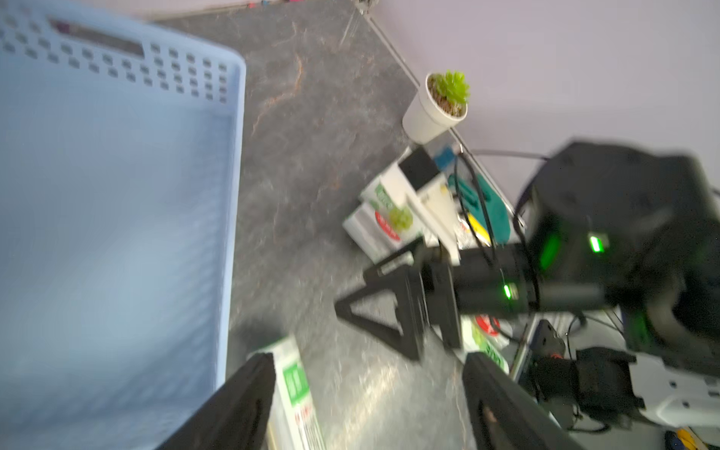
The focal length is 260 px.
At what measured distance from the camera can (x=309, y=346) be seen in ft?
0.993

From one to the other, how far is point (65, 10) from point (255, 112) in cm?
17.8

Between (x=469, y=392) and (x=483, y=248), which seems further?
(x=483, y=248)

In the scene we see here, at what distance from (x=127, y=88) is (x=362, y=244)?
321mm

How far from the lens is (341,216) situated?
372 millimetres

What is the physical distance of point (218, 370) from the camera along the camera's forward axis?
7.80 inches

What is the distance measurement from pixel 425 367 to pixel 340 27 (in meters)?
0.577

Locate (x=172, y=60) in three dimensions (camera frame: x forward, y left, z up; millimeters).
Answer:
(272, 199, 164)

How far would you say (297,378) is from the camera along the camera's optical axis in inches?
9.88

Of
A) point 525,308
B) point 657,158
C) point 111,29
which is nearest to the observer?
point 657,158

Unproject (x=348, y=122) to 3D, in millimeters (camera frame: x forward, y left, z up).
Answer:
(432, 18, 163)

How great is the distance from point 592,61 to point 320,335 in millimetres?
589

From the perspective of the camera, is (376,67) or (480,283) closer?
(480,283)

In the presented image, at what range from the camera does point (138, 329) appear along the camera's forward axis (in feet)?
0.790

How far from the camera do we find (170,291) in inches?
10.20

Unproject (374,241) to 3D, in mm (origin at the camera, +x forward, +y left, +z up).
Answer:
(343, -20, -21)

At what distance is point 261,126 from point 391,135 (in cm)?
22.6

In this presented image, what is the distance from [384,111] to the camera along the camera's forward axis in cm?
47.7

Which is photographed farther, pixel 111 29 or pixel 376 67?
pixel 376 67

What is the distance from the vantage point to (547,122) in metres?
0.496

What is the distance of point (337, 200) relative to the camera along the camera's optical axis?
0.377m

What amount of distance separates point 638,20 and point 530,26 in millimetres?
143

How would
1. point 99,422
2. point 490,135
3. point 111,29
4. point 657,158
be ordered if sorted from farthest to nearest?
1. point 490,135
2. point 111,29
3. point 99,422
4. point 657,158
